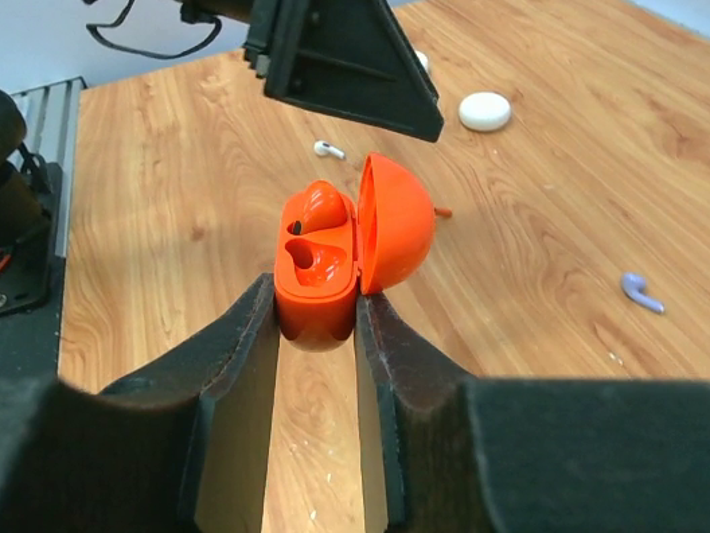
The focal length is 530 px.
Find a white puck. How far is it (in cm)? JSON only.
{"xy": [483, 112], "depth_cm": 50.3}
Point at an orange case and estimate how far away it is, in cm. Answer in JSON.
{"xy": [369, 244], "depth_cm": 12.5}
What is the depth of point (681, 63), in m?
0.556
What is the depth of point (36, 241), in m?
0.458
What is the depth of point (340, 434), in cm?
31.3
